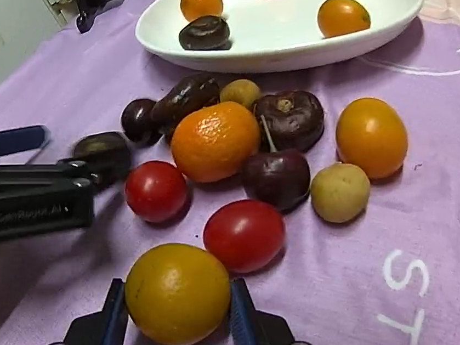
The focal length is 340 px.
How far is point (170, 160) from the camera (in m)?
0.199
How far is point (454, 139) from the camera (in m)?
0.131
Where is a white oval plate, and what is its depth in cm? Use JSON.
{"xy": [268, 63], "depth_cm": 18.3}
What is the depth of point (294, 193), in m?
0.138
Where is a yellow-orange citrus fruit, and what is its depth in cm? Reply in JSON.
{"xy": [177, 294], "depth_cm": 10.4}
